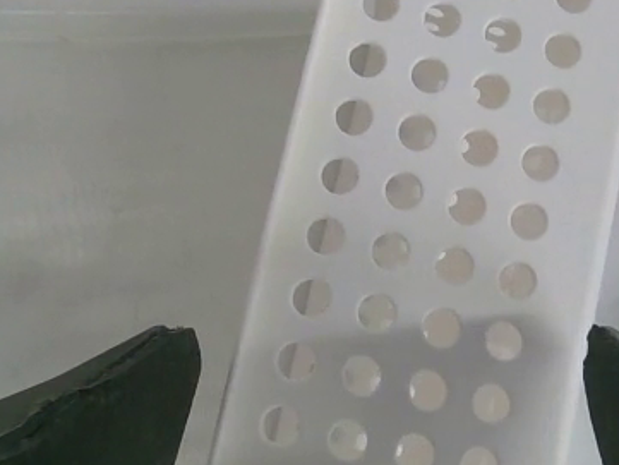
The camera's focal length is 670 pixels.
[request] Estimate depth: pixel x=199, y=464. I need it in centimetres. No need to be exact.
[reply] ~32 cm
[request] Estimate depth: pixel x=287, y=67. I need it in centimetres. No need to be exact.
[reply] ~35 cm
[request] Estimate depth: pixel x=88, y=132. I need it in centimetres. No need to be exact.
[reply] ~31 cm
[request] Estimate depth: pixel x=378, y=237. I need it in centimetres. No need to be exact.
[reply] ~14 cm
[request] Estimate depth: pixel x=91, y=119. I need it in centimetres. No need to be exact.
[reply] ~31 cm
